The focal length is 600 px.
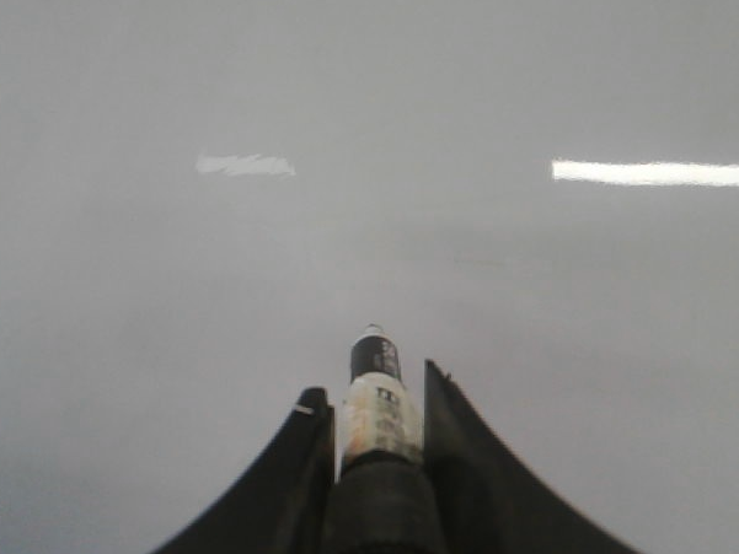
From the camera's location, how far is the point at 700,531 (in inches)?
12.66

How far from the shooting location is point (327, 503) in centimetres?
8.1

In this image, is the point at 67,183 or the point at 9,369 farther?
the point at 9,369

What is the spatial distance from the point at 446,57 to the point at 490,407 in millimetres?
201

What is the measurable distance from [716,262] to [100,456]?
1.403 feet

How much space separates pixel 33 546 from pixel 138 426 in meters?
0.155

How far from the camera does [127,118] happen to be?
41.8cm

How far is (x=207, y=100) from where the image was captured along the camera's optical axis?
0.396 m

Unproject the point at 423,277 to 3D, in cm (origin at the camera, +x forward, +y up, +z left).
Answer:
(35.7, 0.0, -3.2)

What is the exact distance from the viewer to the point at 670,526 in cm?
32.6

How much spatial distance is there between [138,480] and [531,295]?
1.031ft

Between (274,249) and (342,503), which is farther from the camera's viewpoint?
(274,249)

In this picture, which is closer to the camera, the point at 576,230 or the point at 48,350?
the point at 576,230

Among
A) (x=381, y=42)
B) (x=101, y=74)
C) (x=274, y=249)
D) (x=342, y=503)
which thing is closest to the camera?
(x=342, y=503)

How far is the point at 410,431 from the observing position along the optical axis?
9.5 cm

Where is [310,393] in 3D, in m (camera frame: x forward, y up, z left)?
(0.118, -0.023, 0.011)

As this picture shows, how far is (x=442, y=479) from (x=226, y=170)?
0.342 metres

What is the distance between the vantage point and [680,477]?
32.1 cm

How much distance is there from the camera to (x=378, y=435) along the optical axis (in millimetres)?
95

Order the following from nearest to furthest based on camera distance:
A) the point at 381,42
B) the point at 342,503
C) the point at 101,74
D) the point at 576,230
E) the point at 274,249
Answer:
the point at 342,503 < the point at 576,230 < the point at 381,42 < the point at 274,249 < the point at 101,74

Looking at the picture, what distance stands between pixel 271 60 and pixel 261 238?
0.366ft

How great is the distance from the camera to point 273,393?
0.402 metres

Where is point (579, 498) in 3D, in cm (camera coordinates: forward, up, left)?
(34.1, -12.3, -11.7)
